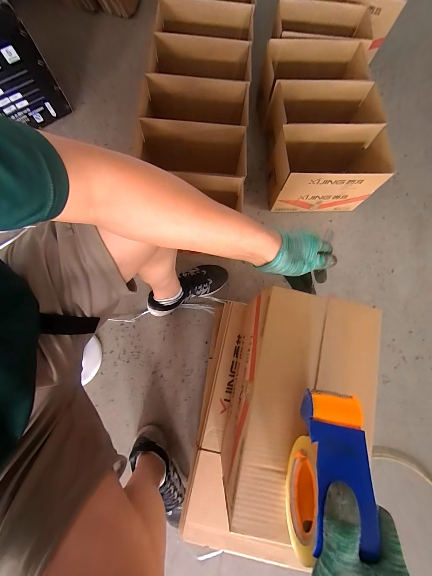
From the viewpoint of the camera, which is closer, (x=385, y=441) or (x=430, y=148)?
(x=385, y=441)

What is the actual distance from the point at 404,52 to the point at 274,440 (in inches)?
69.97

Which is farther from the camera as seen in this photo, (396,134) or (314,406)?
(396,134)

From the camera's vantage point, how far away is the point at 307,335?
0.36 m

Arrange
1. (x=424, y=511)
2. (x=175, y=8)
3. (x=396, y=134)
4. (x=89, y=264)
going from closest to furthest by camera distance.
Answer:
(x=89, y=264), (x=424, y=511), (x=175, y=8), (x=396, y=134)

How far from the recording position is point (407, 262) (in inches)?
35.72

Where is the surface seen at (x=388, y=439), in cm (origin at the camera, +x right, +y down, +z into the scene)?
(55.1, 48.6, 76.4)

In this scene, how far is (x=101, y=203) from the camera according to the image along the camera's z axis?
0.931 ft

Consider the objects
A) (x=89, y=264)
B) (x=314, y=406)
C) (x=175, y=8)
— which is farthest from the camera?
(x=175, y=8)

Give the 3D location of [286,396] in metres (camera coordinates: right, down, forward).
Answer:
(0.101, 0.155, 0.343)

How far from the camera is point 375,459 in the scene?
748 millimetres

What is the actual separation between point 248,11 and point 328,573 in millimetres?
1403

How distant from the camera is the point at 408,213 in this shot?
95.0 centimetres

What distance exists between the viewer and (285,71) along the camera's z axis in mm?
934

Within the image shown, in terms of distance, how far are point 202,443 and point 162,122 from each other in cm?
88.7

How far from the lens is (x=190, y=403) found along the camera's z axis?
2.535 feet

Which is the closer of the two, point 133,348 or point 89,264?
point 89,264

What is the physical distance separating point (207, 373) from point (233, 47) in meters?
1.13

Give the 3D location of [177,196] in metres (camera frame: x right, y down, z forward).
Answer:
(-0.048, -0.115, 0.301)

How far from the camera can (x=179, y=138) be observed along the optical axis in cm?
78.9

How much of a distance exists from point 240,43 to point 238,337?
100.8 cm

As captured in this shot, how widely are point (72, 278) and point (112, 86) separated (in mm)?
1055

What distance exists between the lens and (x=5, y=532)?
0.30m
